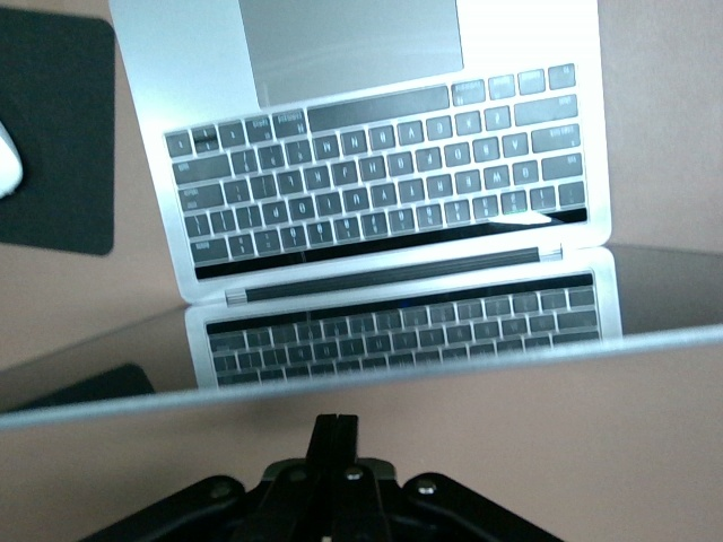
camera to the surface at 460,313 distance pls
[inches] 12.2
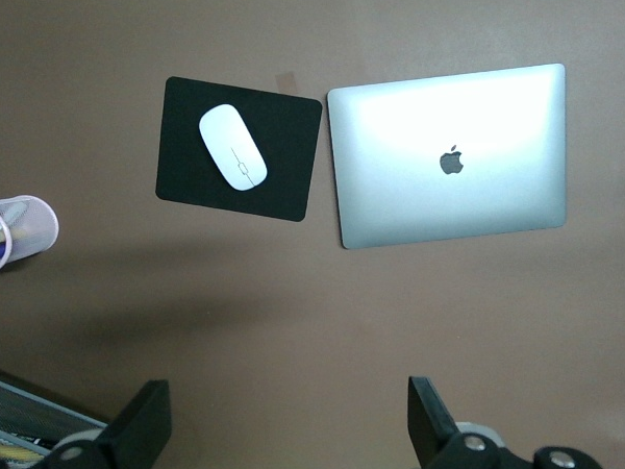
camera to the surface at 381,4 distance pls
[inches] 19.8
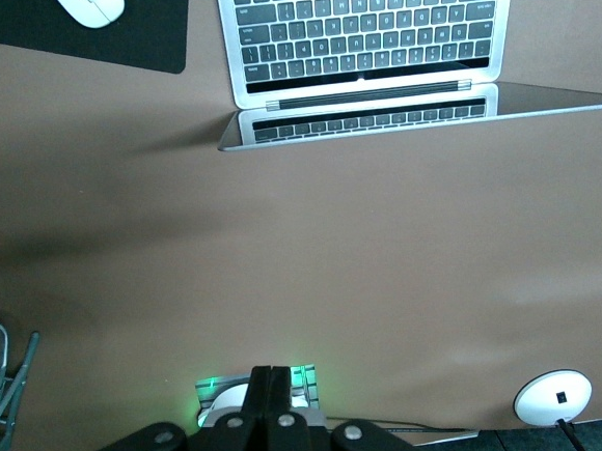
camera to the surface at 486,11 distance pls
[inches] 17.1
